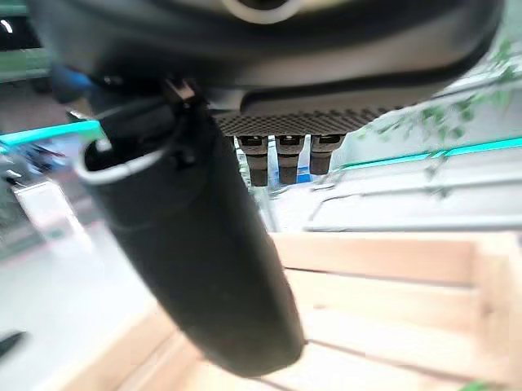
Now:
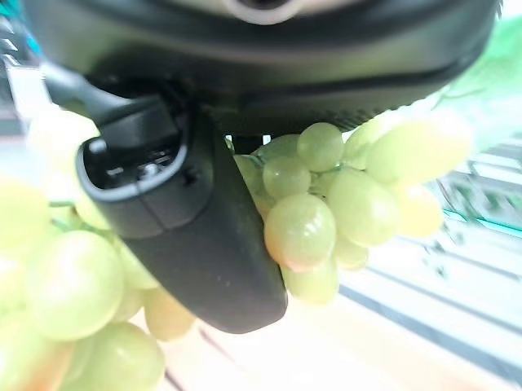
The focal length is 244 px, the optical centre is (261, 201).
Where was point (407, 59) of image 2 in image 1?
on the gripper
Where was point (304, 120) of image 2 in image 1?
on the gripper
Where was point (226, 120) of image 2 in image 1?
on the gripper
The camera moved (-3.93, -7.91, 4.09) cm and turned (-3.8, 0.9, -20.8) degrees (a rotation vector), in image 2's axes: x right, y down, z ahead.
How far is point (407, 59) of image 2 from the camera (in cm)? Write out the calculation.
In image 1: it moves with the camera, so can't triangulate
Estimated depth ≈ 4.6 cm
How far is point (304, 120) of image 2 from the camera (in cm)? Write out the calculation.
In image 1: it moves with the camera, so can't triangulate
Estimated depth ≈ 7.6 cm
